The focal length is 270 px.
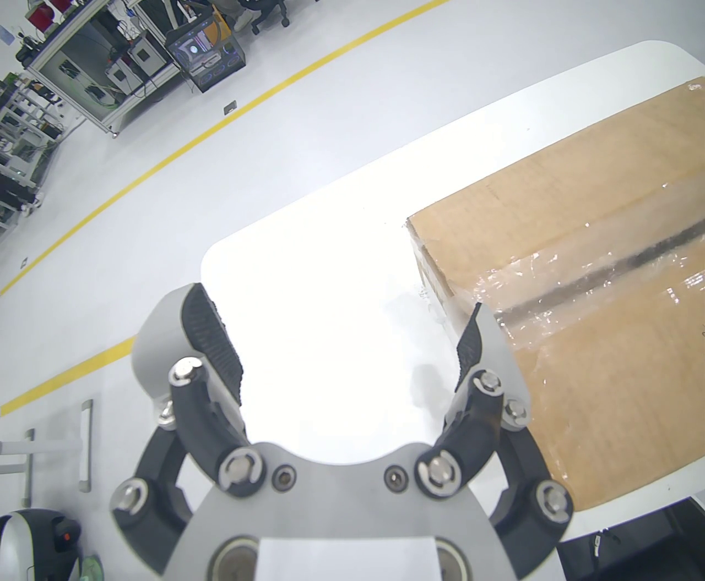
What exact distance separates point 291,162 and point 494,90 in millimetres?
1122

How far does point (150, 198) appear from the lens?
1963 mm

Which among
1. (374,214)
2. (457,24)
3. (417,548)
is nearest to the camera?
(417,548)

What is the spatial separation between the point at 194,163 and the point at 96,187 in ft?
4.559

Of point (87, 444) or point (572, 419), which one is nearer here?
point (572, 419)

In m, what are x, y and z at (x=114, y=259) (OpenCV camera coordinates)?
(-1.669, -0.252, 1.843)

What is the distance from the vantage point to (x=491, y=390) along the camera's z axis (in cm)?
8.1

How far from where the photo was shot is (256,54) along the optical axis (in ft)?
7.346

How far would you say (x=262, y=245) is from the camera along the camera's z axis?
52.7 cm

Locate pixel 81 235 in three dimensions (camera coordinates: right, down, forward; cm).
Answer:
(-232.0, -51.5, 218.6)

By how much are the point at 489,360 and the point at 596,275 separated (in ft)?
0.488

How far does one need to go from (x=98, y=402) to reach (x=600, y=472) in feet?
6.717

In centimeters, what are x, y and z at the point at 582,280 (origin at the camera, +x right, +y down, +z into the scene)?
(16.4, -0.9, 17.3)

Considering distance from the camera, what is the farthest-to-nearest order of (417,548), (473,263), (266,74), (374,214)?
(266,74) → (374,214) → (473,263) → (417,548)

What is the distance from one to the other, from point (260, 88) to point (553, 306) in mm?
2567

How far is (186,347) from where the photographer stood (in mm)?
87

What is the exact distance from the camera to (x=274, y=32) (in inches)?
90.38

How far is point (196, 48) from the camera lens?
2060mm

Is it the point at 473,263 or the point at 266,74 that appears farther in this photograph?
the point at 266,74

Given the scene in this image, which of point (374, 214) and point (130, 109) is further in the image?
point (130, 109)

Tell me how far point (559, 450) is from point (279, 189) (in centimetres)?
158.8

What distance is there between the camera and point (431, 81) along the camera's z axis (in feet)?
4.588

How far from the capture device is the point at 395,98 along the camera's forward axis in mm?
1443
